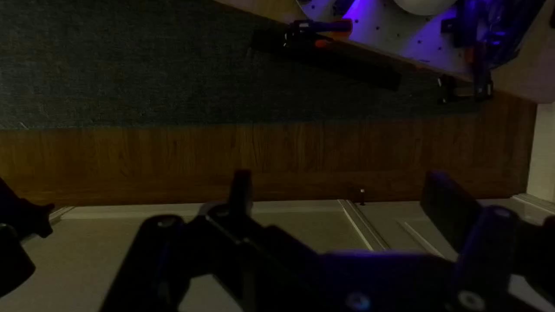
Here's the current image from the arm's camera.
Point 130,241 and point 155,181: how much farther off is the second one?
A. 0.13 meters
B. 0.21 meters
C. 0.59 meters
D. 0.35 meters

D

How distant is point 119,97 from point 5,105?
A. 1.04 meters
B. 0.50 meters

B

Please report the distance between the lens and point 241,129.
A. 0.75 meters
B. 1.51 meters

B

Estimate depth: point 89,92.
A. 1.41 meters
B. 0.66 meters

A

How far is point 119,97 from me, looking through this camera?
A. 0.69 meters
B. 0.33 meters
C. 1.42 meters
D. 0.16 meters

C

